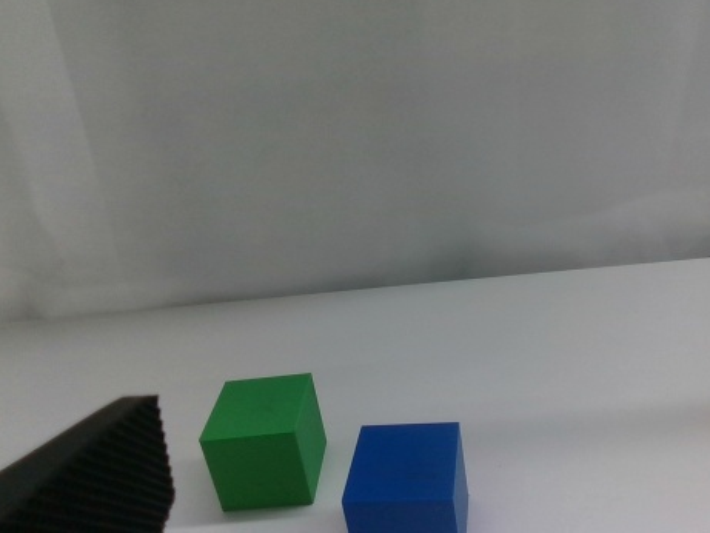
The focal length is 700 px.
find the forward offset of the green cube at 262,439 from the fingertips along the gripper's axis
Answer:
0.201 m along the approach axis.
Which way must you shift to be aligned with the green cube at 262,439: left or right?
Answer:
The answer is left.
